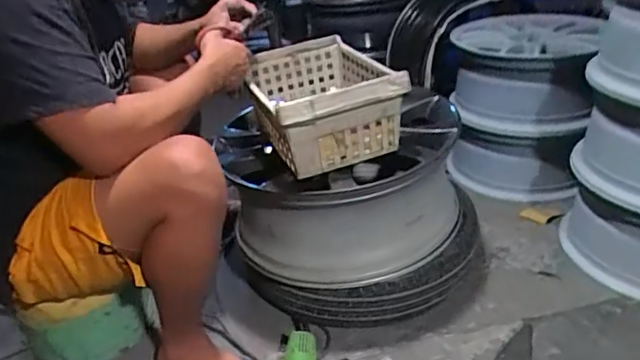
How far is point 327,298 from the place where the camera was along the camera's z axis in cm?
104.2

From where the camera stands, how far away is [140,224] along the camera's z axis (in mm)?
752

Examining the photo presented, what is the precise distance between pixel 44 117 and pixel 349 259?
1.935 feet

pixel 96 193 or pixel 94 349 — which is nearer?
pixel 96 193

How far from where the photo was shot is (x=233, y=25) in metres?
1.02

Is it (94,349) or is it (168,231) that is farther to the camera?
(94,349)

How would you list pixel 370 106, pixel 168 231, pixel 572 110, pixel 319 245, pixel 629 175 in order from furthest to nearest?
pixel 572 110 → pixel 629 175 → pixel 319 245 → pixel 370 106 → pixel 168 231

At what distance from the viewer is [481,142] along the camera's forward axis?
1.50m

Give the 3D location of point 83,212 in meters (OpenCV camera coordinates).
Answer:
(-0.347, 0.048, 0.768)

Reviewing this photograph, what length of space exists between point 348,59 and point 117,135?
1.999ft

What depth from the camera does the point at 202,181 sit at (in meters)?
0.74

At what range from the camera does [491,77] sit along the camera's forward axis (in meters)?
1.48

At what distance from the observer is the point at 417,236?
1040mm

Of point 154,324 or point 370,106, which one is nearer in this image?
point 370,106

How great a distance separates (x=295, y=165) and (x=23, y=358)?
0.74 m

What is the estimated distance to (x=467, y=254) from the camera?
1.11 m

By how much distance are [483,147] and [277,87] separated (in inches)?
25.62

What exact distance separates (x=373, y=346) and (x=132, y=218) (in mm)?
569

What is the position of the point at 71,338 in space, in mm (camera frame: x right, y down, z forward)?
(-494, 315, 1036)

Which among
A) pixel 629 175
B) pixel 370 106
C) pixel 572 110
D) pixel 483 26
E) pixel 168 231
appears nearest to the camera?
pixel 168 231

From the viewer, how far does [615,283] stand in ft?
3.85

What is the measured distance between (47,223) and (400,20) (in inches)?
60.50

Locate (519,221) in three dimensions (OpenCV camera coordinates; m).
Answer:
(0.552, 0.115, 1.441)
